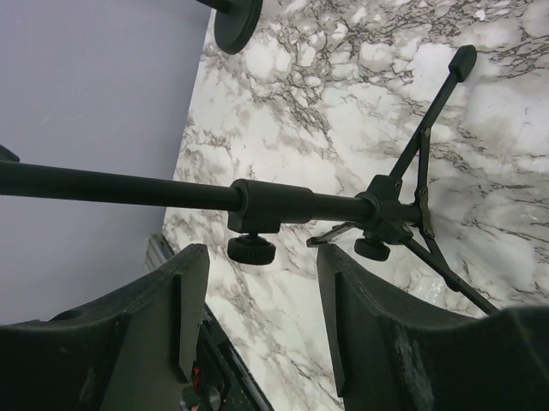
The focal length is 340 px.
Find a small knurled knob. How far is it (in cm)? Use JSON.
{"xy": [252, 250], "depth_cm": 14.6}
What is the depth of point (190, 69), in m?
0.613
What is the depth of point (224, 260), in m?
0.465
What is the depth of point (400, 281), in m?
0.254
